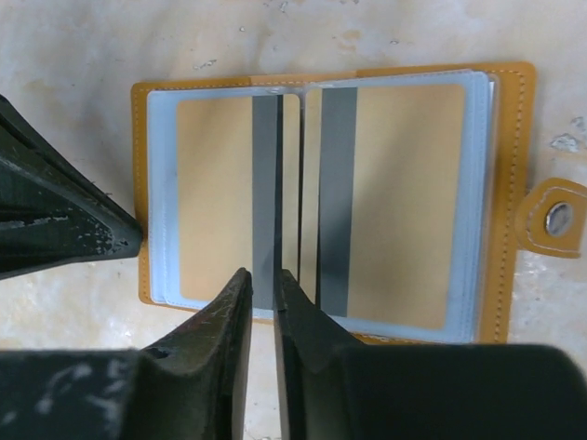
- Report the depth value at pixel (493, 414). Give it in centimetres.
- 3.1 centimetres
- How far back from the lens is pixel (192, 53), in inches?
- 6.9 inches
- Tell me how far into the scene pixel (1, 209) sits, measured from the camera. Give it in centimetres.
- 14.1 centimetres
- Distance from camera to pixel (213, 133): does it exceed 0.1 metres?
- yes
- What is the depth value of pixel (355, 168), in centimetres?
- 14.8 centimetres
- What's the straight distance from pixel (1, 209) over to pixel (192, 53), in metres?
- 0.099 metres
